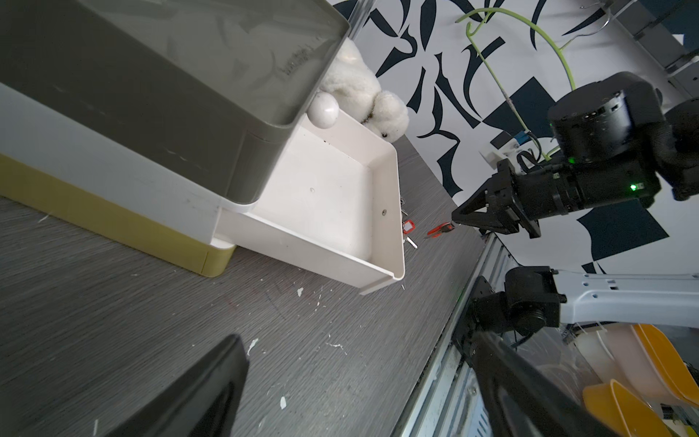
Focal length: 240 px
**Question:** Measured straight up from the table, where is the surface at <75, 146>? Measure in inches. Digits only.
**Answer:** 4.8

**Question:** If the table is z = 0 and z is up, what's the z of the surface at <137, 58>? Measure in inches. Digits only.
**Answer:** 8.1

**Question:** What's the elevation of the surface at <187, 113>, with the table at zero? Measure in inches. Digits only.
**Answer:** 7.6

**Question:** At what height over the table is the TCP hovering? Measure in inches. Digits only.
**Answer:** 8.2

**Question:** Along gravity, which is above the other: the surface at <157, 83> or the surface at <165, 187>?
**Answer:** surface at <157, 83>

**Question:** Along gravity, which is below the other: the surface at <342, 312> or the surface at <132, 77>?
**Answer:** surface at <342, 312>

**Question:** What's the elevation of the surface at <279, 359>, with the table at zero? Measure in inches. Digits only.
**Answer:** 0.0

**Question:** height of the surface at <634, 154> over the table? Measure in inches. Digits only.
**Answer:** 12.4

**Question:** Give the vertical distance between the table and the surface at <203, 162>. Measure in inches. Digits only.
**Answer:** 6.6

